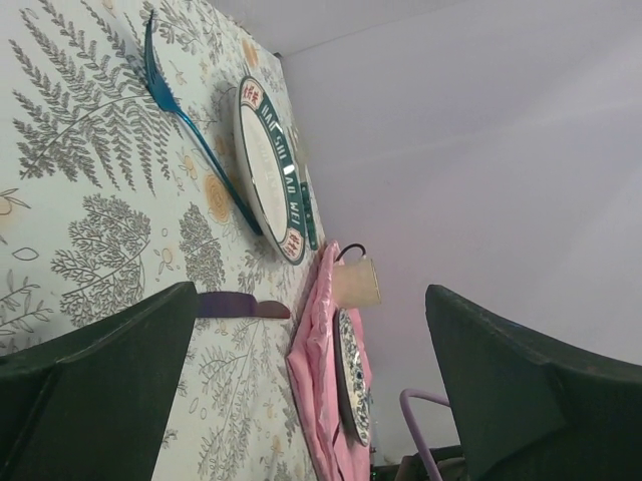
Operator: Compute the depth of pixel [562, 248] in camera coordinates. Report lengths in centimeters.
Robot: 81.3 centimeters
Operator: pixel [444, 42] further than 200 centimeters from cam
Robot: no
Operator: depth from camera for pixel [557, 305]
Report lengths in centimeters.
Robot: 84.6 centimeters
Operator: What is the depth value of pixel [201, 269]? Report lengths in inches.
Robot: 10.0 inches
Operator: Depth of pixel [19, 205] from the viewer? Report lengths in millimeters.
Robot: 134 millimeters
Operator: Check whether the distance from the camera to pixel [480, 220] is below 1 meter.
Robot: yes
